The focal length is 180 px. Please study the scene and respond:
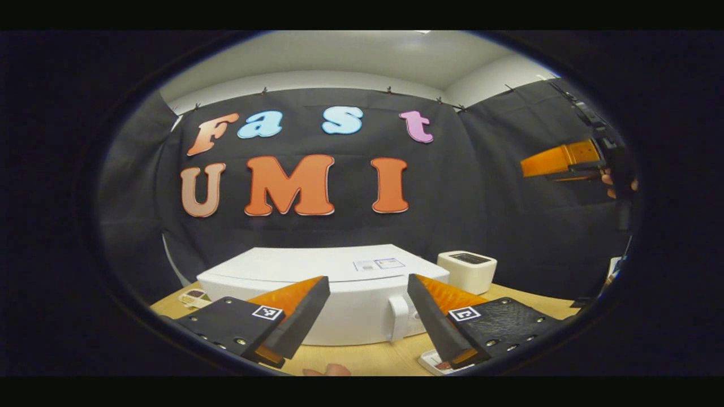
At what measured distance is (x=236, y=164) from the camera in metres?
0.637

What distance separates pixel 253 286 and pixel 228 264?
5.72 inches

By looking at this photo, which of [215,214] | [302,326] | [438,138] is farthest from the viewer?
[438,138]

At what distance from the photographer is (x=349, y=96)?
801 mm

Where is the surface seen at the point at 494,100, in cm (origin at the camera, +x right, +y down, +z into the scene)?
(80.7, -73.8, 67.7)

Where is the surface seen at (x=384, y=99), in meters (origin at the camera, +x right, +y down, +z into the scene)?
(0.127, -0.689, 0.841)

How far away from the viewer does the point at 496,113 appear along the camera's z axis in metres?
0.690

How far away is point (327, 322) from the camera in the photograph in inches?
9.43

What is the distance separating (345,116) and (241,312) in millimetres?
907

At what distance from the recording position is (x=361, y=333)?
0.254 meters

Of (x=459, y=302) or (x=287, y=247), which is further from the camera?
(x=287, y=247)

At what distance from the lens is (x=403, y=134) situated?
0.841 metres

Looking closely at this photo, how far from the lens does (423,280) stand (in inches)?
5.48

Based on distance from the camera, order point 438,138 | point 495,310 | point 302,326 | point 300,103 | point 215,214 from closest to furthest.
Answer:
point 495,310 → point 302,326 → point 215,214 → point 300,103 → point 438,138

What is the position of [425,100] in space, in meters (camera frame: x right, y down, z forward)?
(0.400, -0.765, 0.908)

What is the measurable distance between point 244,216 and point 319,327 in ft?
2.018

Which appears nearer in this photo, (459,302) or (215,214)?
(459,302)

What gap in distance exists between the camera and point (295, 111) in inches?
28.91

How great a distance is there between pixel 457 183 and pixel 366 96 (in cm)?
72.9

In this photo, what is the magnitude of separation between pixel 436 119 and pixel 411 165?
0.446 meters

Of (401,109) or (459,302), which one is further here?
(401,109)

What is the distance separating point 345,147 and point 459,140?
2.258 feet

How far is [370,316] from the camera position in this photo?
0.252 meters
